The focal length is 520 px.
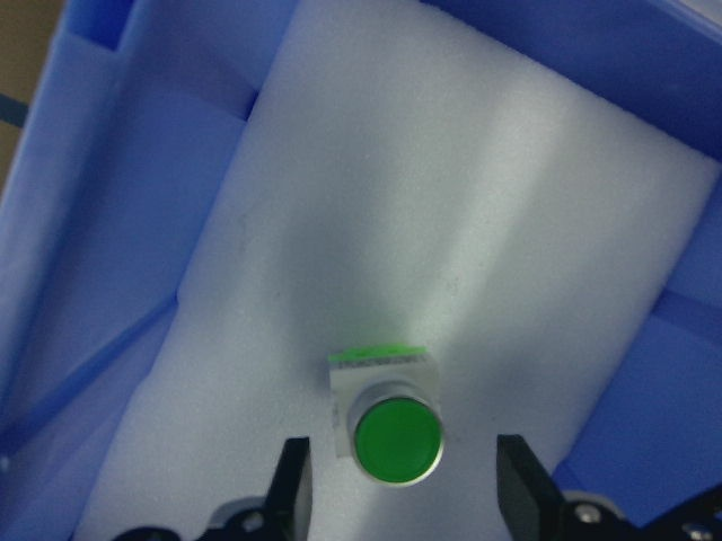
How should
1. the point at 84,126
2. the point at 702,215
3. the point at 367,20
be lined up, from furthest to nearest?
1. the point at 702,215
2. the point at 367,20
3. the point at 84,126

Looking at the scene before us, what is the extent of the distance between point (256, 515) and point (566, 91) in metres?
0.19

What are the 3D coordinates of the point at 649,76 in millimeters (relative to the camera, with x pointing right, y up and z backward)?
(100, 69, -184)

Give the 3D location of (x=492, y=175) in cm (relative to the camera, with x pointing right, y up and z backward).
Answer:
(5.2, 3.9, -21.5)

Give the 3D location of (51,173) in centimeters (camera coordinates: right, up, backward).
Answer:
(-5.5, 1.7, -9.1)

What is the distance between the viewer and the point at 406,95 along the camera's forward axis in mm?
207

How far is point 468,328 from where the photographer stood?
0.743 feet

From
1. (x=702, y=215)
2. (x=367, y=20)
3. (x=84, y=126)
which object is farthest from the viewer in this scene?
(x=702, y=215)

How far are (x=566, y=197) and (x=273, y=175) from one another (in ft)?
0.40

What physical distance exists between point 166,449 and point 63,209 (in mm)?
161

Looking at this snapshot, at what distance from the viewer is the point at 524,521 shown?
12.8 centimetres

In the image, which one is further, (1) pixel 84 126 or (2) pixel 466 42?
(2) pixel 466 42

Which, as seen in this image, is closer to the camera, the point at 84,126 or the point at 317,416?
the point at 84,126

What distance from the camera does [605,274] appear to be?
0.23 m

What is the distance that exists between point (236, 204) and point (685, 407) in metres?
0.19

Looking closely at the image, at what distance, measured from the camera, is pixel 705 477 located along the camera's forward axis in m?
0.18

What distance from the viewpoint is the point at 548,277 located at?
22.5 cm

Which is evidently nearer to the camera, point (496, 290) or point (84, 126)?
point (84, 126)

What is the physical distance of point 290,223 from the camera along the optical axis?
21.3 cm

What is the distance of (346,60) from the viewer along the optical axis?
0.666ft

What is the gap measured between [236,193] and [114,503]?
0.15m

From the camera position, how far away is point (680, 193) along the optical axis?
22.1 cm

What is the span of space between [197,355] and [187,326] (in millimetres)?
13
